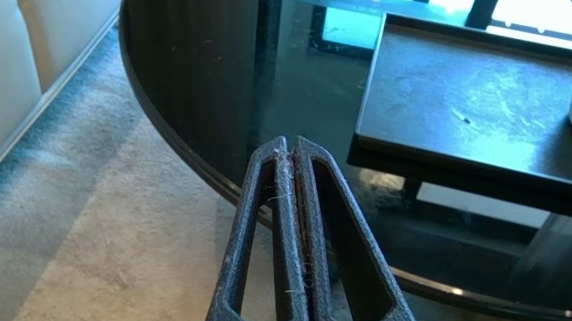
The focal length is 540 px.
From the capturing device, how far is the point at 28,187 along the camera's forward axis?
103.7 centimetres

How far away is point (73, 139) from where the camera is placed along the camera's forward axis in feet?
3.720

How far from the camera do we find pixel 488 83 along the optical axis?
64.0 cm

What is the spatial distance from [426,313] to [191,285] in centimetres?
40.0

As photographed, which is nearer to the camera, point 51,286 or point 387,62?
point 387,62

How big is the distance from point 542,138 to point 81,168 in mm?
846

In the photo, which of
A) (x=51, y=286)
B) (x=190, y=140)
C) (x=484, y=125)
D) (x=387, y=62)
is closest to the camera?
(x=190, y=140)

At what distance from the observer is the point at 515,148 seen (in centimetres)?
56.6

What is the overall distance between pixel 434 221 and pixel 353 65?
0.235 metres

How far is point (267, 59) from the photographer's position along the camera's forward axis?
0.643 metres

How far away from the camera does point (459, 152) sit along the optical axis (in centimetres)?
55.4

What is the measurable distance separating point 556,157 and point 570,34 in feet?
0.873

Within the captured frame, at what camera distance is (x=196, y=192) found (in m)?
1.062

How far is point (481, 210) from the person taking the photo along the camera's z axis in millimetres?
507

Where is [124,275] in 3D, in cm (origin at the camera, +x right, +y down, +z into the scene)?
(-28.3, 20.1, 91.2)

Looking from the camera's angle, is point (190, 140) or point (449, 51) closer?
point (190, 140)

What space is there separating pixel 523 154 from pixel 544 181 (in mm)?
47

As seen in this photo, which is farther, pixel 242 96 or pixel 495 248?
pixel 242 96

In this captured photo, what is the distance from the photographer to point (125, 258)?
938 mm

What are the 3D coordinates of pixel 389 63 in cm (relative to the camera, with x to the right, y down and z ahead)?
(11.8, -11.2, 64.9)

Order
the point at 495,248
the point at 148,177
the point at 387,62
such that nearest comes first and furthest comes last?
the point at 495,248 < the point at 387,62 < the point at 148,177

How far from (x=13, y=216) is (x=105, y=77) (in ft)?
1.421

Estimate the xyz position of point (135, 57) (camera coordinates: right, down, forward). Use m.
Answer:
(-0.174, -0.117, 0.617)
